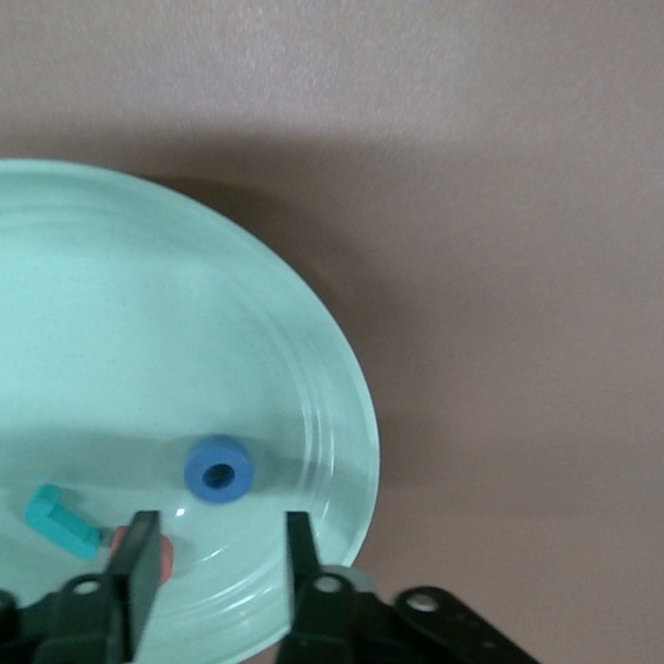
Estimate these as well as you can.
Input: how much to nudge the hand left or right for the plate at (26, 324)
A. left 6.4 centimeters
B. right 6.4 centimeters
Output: A. left 6.4 centimeters
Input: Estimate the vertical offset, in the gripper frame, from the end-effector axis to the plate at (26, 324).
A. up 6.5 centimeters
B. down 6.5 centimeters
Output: A. up 6.5 centimeters
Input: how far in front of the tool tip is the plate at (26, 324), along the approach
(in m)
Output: 0.016 meters
